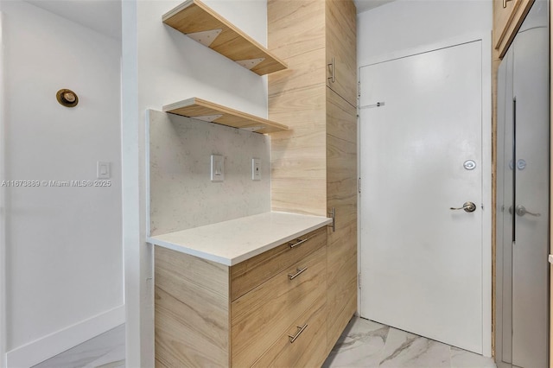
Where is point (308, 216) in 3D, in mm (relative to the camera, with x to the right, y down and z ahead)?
(184, 189, 1514)

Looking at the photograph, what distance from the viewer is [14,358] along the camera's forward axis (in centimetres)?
153

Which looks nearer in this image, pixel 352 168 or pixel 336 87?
pixel 336 87

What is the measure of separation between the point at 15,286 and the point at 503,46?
3126 mm

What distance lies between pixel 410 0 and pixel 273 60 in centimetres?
123

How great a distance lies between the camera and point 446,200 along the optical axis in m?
1.74

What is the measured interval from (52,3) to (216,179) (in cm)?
161

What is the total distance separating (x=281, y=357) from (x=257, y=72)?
58.4 inches

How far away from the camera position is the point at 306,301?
1228mm

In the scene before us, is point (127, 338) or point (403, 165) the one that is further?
point (403, 165)

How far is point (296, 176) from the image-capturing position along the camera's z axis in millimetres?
1589

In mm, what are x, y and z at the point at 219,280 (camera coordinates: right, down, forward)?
(-178, 304, 818)

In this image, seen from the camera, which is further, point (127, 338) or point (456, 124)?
point (456, 124)

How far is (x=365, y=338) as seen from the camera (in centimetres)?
182

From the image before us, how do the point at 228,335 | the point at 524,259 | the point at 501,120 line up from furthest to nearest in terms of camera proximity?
the point at 501,120, the point at 524,259, the point at 228,335

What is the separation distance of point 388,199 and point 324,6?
133 centimetres

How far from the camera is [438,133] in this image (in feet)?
5.75

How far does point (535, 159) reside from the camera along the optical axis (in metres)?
0.94

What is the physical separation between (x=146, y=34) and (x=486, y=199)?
6.71 feet

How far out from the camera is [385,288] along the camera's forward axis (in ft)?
6.41

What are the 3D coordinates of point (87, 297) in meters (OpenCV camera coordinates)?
(-1.37, 0.83, 1.89)

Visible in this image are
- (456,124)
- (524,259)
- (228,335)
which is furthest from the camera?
(456,124)

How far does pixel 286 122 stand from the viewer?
1619 mm
